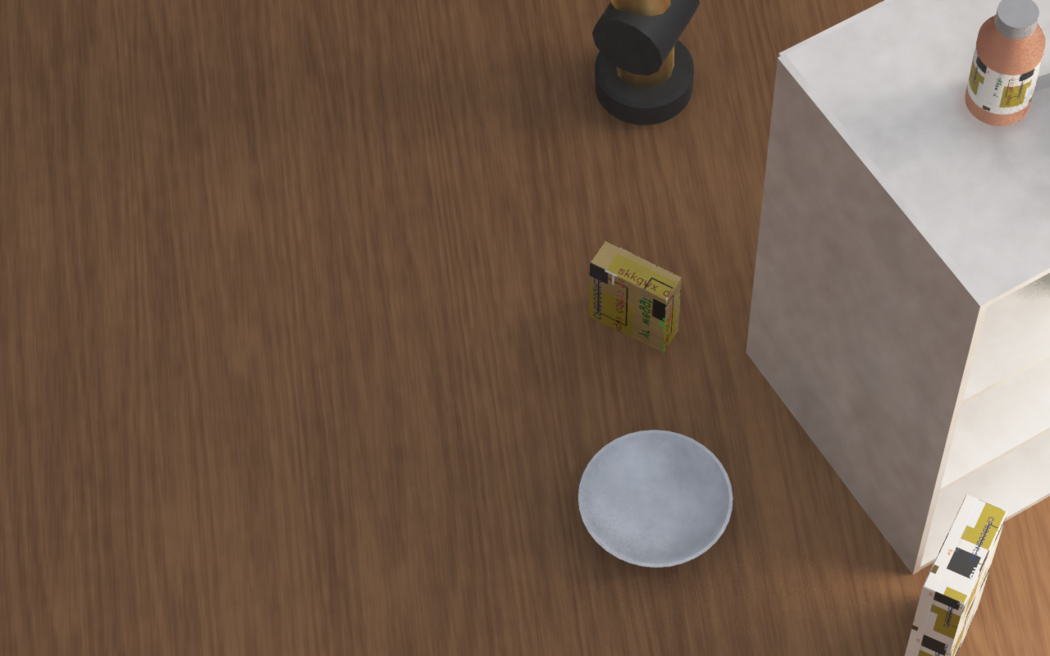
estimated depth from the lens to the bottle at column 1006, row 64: 1.87 meters.
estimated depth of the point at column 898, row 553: 2.23 meters.
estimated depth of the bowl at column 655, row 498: 2.26 meters.
